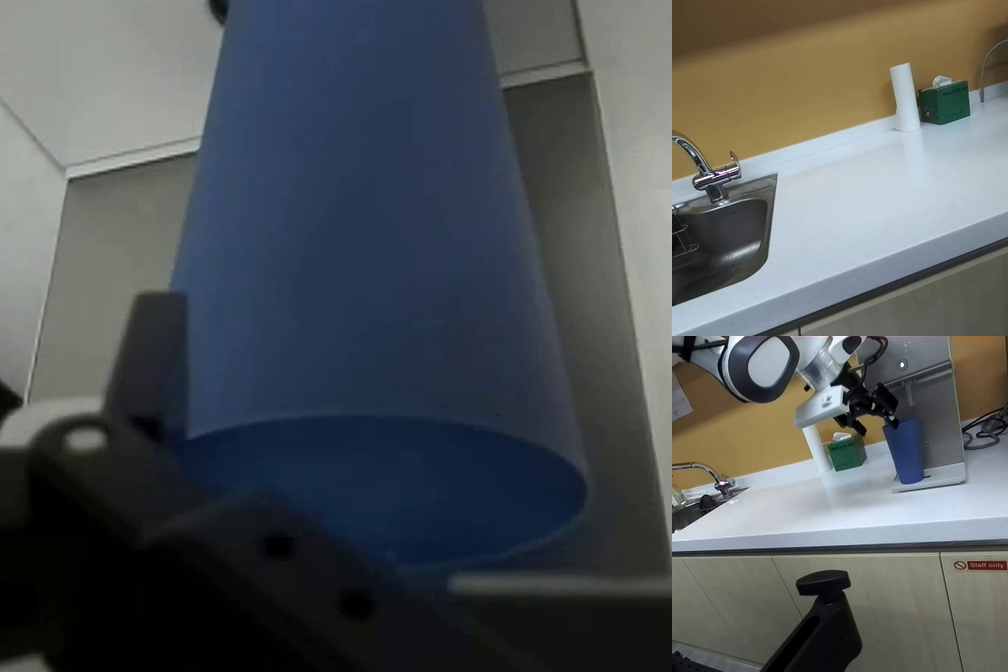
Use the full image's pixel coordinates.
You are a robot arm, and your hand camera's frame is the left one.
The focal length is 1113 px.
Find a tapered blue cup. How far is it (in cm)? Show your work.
Pixel: (368, 178)
Edge pixels: (173, 268), (525, 192)
Apparent span = √((525 − 173)² + (268 − 192)²) = 360 px
Physical span ≈ 7.4 cm
Depth = focal length × physical span / apparent span = 1113 × 7.4 / 360 = 22.9 cm
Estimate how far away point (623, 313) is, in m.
0.283
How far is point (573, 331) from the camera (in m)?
0.285
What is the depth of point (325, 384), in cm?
18.2
